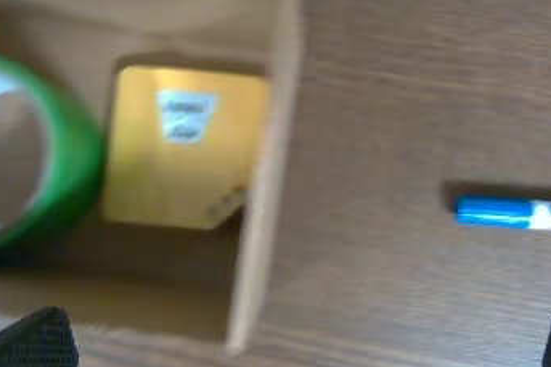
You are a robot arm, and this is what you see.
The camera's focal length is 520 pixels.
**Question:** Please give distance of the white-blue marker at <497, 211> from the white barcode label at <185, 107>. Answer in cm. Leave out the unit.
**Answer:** 16.9

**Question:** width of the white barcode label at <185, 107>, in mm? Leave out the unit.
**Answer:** 26

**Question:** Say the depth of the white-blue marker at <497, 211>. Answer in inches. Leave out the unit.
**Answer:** 10.6

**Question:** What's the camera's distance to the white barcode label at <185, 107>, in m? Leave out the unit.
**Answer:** 0.267

